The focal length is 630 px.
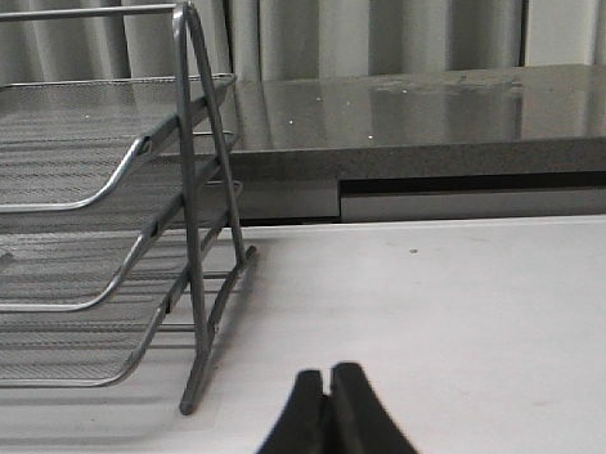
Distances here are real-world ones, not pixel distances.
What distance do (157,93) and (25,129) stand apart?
144 millimetres

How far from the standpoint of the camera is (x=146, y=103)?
69.6 cm

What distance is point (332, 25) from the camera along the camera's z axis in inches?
52.07

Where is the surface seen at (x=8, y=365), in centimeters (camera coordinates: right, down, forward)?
(-23.0, 10.9, 50.5)

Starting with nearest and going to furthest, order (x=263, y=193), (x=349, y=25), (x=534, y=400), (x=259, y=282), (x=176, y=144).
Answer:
(x=534, y=400) → (x=176, y=144) → (x=259, y=282) → (x=263, y=193) → (x=349, y=25)

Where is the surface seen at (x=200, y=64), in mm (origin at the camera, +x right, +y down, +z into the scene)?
(-82, -130, 516)

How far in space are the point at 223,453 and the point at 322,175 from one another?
40.0 cm

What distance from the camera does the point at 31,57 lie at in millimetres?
1389

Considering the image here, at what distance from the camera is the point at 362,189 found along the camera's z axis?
75.8 cm

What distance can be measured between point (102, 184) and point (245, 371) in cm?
17.8

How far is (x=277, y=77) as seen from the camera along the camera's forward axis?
1333 mm

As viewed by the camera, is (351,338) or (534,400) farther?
(351,338)

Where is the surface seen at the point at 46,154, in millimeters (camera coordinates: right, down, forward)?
(-204, -57, 517)

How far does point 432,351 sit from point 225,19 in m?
1.017

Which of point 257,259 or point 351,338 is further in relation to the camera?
point 257,259

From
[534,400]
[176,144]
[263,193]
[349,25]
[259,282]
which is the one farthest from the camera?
[349,25]

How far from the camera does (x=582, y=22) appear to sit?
1224 mm

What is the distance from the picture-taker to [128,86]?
0.702 metres

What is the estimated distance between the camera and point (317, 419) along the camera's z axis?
0.298 feet

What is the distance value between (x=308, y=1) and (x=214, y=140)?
0.850 metres

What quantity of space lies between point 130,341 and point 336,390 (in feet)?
1.463

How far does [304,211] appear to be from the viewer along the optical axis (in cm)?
76.1

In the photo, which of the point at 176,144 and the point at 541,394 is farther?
the point at 176,144
